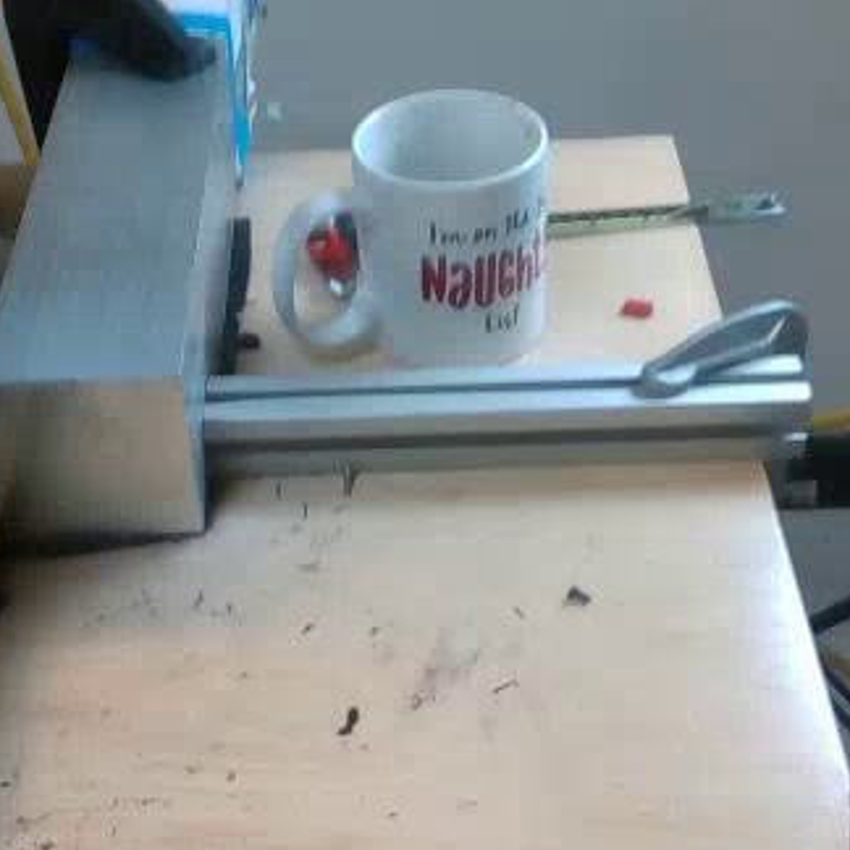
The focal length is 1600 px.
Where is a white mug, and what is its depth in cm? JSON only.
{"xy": [455, 261], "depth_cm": 64.9}
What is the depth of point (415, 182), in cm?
63.3
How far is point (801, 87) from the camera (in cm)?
133.0
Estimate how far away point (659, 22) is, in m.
1.296
